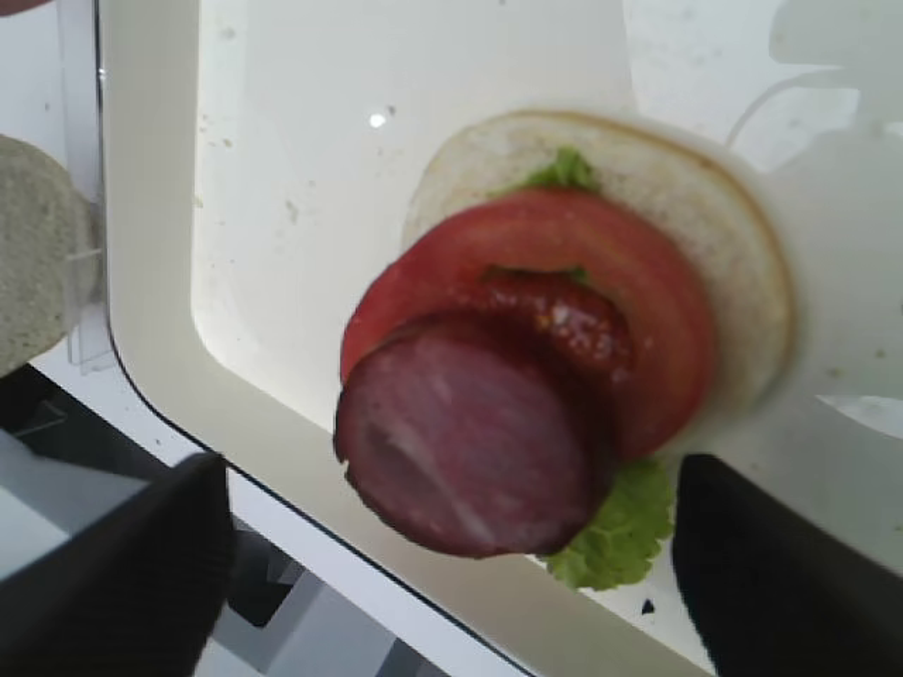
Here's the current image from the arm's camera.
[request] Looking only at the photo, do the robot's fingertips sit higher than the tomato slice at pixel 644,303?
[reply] no
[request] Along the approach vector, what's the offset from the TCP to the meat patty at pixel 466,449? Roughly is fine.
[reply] 2 cm
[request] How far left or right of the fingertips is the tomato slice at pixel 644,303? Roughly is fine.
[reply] 3 cm right
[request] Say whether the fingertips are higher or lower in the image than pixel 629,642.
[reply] higher
